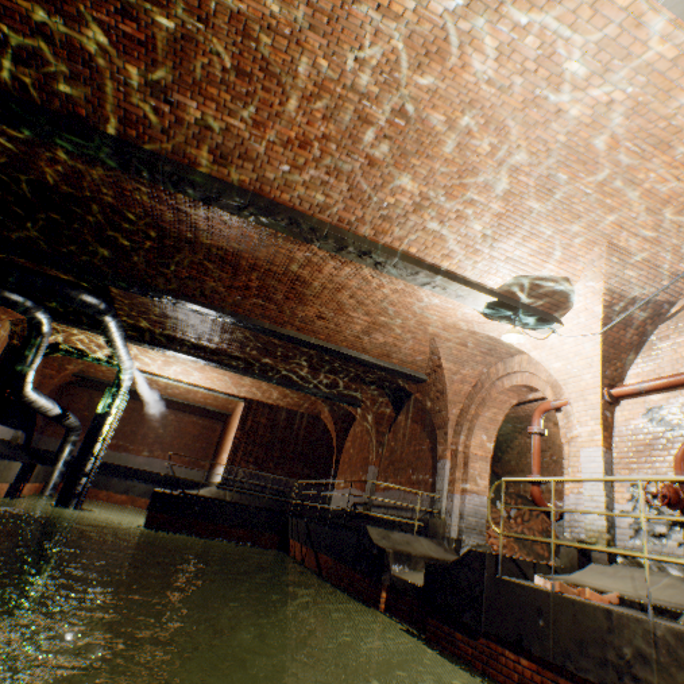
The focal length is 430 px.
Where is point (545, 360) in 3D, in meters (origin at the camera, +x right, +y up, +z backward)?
(4.19, -0.37, -8.63)

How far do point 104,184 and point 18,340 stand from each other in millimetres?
13355

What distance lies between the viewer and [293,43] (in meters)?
4.49

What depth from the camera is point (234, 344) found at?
570 inches

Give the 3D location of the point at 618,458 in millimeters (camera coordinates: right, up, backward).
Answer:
(4789, -1987, -7306)

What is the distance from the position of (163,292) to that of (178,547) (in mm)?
10075

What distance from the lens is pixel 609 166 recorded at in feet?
16.3

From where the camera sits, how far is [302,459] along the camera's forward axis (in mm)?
20502

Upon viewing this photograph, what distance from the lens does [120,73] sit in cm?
523

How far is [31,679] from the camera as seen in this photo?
12.7m

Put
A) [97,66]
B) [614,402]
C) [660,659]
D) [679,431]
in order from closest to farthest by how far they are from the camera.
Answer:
[660,659] < [97,66] < [679,431] < [614,402]

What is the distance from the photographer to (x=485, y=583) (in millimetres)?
6285

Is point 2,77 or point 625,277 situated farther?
point 625,277

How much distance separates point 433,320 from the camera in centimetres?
987

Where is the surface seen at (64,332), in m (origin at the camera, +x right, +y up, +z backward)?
(-10.61, 0.43, -17.29)

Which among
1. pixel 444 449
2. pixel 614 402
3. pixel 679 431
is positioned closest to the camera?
pixel 679 431

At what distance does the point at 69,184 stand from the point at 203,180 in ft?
11.0

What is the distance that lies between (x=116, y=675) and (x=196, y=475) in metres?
14.8

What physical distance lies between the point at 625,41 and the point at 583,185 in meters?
2.06

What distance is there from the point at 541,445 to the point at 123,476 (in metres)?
22.2

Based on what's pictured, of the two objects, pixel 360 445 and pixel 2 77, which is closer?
pixel 2 77

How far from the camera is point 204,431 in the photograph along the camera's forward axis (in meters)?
28.9

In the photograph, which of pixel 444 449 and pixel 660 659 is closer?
pixel 660 659
